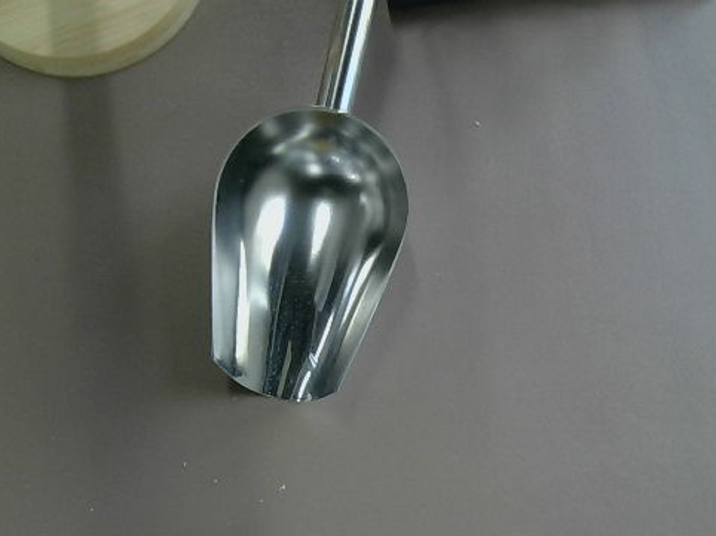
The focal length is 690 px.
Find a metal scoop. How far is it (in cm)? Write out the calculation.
Position in the image: (311, 214)
Edge pixels: (216, 198), (408, 201)
Size in the image = sqrt((408 - 216)**2 + (201 - 198)**2) = 192 px
True size ~ 9.5 cm
Distance from the camera = focal length * true size / size in the image = 690 * 9.5 / 192 = 34.1 cm
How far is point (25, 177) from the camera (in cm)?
38.1
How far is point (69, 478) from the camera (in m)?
0.366
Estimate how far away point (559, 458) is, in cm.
37.2
